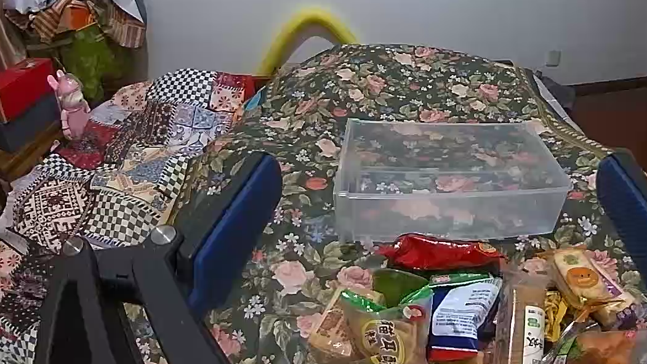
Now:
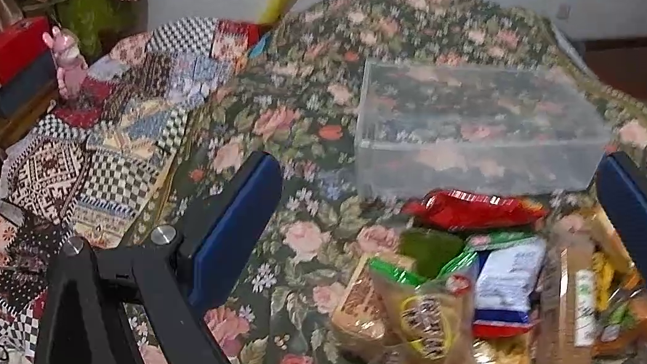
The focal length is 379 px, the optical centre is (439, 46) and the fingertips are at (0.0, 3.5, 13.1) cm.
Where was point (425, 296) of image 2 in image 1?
[383, 320]
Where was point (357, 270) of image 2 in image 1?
[332, 300]
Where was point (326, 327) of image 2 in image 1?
[307, 349]
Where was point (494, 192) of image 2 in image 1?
[460, 237]
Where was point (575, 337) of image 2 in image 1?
[522, 363]
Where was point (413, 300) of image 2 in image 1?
[373, 323]
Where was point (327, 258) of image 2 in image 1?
[310, 292]
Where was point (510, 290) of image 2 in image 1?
[462, 320]
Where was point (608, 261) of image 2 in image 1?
[562, 298]
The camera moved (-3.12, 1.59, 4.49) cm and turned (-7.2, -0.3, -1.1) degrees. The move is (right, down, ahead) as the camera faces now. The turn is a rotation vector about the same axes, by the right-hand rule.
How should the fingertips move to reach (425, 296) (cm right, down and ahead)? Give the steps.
In image 1: (383, 320)
Lens distortion: too large to triangulate
Estimated depth ≈ 17.9 cm
Right of the camera ≈ -0.8 cm
Down from the camera ≈ 14.0 cm
From the fingertips = (right, down, depth) - fingertips = (-0.8, 14.0, 17.9) - (0.0, 3.5, 13.1) = (-0.8, 10.5, 4.8) cm
Would closing now pinch that exact spot? no
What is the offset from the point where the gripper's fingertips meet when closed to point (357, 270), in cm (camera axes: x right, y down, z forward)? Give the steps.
In image 1: (332, 300)
Lens distortion: too large to triangulate
Estimated depth ≈ 22.2 cm
Right of the camera ≈ -5.6 cm
Down from the camera ≈ 15.3 cm
From the fingertips = (right, down, depth) - fingertips = (-5.6, 15.3, 22.2) - (0.0, 3.5, 13.1) = (-5.6, 11.8, 9.1) cm
Would closing now pinch that exact spot? no
